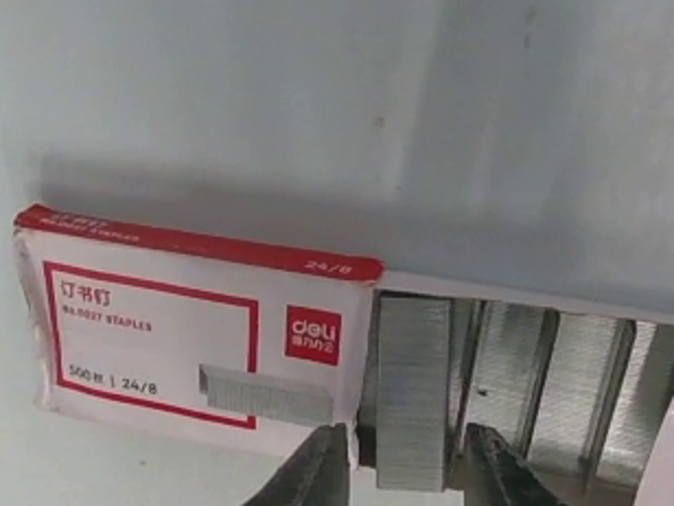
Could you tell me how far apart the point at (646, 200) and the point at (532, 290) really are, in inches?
1 in
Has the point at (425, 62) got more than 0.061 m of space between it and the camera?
yes
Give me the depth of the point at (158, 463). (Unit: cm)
19 cm
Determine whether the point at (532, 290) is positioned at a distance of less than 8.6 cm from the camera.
no
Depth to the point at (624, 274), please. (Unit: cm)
15 cm
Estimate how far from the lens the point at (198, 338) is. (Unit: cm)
16 cm
